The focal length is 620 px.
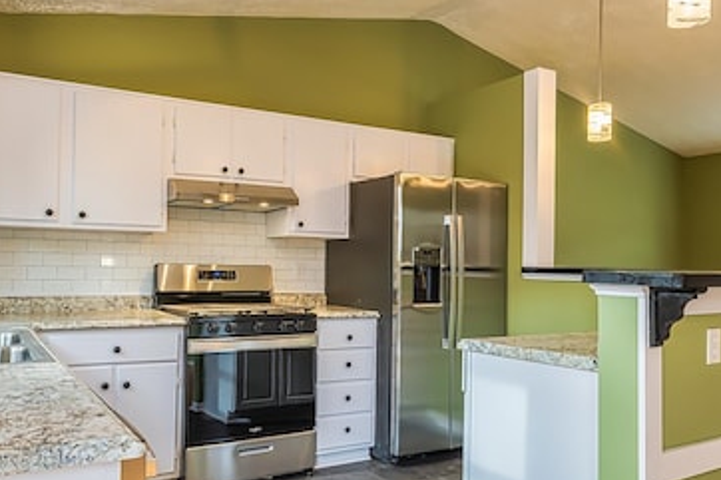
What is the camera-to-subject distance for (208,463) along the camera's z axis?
3194 millimetres

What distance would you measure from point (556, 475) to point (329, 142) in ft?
8.59

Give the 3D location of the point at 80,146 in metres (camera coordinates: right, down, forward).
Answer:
(-1.52, -0.50, 3.22)

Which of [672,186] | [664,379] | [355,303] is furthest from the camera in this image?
[672,186]

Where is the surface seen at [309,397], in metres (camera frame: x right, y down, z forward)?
(-0.31, 0.93, 3.59)

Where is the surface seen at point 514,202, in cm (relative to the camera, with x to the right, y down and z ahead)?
(102, -25, 432)

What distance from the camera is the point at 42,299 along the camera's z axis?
11.0 ft

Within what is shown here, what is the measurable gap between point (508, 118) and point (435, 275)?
1.23 m

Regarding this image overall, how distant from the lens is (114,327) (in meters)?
2.98

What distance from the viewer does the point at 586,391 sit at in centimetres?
208

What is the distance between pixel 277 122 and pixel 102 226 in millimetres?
1301

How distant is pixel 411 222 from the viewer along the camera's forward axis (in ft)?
12.8

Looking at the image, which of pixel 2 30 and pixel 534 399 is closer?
pixel 534 399

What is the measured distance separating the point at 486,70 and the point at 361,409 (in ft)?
10.1

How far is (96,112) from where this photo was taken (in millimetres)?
3275

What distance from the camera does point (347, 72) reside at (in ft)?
15.1

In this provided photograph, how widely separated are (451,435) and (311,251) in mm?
1553

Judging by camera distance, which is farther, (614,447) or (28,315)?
(28,315)

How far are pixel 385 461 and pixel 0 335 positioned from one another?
2446mm

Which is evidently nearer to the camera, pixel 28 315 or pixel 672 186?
pixel 28 315

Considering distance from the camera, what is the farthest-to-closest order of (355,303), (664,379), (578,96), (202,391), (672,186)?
(672,186)
(578,96)
(355,303)
(202,391)
(664,379)

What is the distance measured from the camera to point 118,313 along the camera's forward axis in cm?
335

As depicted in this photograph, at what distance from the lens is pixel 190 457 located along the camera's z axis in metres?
3.14
